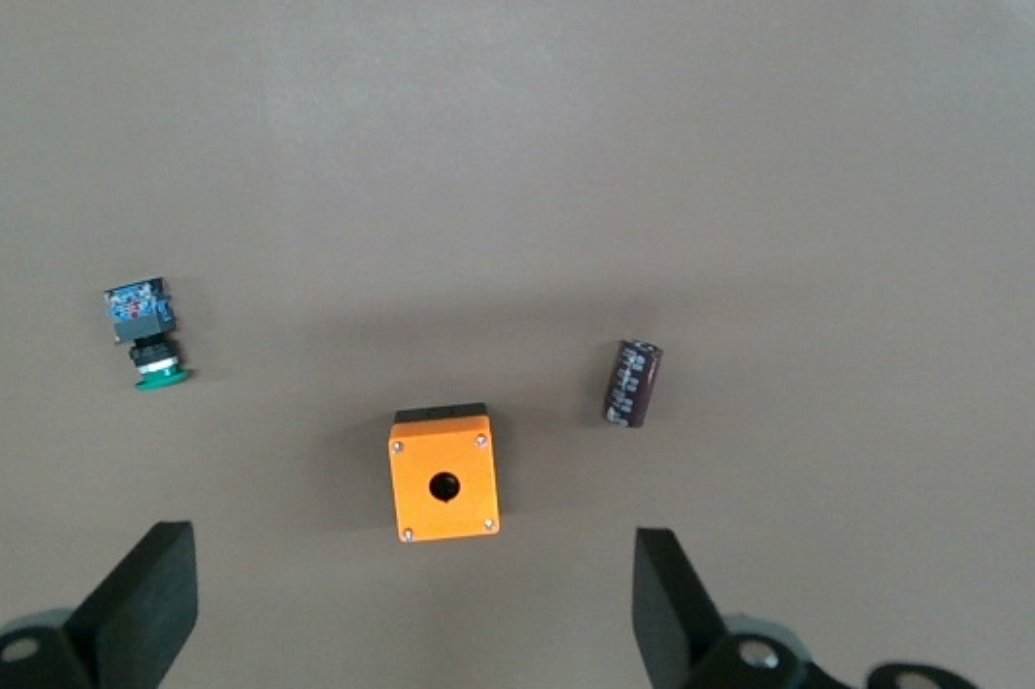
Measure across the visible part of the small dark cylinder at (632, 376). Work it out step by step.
Physical size ≈ 6.4 cm
Edges: (620, 424), (642, 342)
Size in the image = √((642 − 620)² + (424 − 342)²) = 85 px
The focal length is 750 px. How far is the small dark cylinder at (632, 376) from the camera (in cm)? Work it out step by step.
Depth = focal length × physical size ÷ size in the image = 750 × 6.4 ÷ 85 = 56.5 cm
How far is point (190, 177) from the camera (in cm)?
55.3
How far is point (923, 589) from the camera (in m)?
0.614
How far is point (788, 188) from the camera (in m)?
0.566
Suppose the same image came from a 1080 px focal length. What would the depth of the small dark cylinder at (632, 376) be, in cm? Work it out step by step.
Depth = focal length × physical size ÷ size in the image = 1080 × 6.4 ÷ 85 = 81.3 cm
